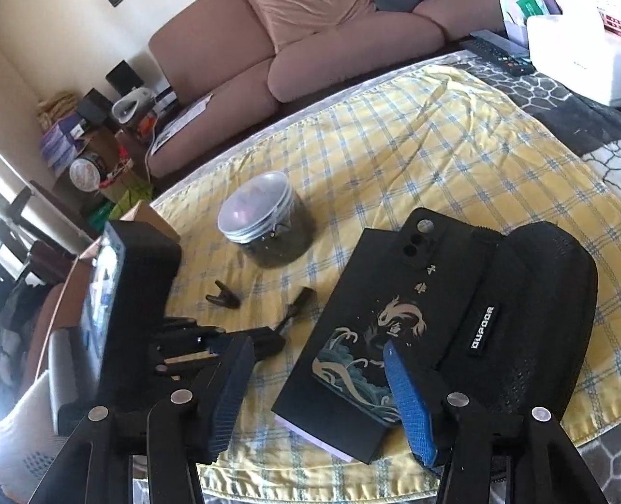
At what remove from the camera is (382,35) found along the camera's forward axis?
76.9 centimetres

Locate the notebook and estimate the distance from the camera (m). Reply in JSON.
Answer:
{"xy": [334, 415], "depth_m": 0.173}

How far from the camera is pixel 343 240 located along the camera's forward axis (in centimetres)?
27.7

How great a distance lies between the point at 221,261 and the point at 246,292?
0.071m

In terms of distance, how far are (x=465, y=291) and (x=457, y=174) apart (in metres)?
0.134

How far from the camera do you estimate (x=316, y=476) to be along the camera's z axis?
0.159 m

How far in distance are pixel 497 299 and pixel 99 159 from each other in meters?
1.935

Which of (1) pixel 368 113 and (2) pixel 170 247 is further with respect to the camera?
(1) pixel 368 113

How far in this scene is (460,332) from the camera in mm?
155

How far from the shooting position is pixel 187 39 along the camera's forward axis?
1.164 m

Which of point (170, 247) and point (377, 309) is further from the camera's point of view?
point (377, 309)

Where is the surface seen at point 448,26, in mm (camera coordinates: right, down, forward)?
(460, -772, 712)

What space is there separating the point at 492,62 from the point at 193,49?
144.2 centimetres

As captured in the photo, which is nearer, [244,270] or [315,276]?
[315,276]

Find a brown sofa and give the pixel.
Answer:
(325,29)

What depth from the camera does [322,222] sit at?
30.6 centimetres

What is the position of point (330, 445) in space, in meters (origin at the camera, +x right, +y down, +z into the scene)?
(0.012, 0.125, 0.163)

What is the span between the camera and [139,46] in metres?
1.241

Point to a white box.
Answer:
(581, 63)

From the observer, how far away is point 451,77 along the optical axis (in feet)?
1.188
